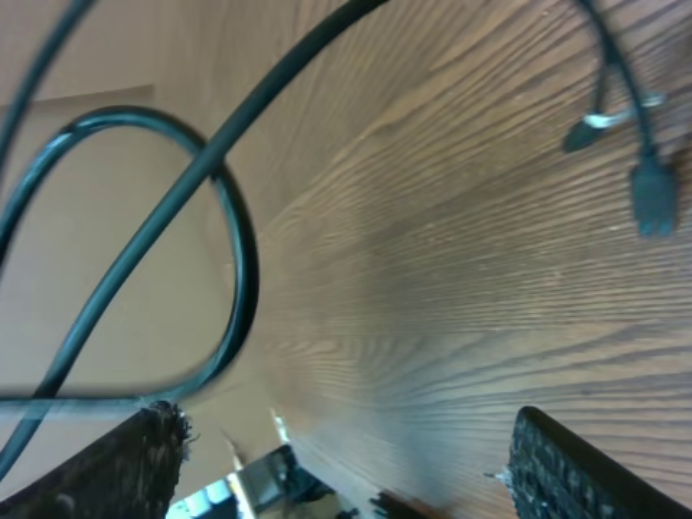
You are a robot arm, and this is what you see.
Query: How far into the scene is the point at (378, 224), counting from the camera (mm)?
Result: Approx. 377 mm
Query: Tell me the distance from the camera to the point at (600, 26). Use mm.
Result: Approx. 184 mm
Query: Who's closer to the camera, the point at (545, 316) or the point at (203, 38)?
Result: The point at (545, 316)
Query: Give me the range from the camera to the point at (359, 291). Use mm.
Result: Approx. 446 mm
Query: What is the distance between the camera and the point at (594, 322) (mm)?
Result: Approx. 234 mm
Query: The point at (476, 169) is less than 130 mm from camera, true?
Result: Nope
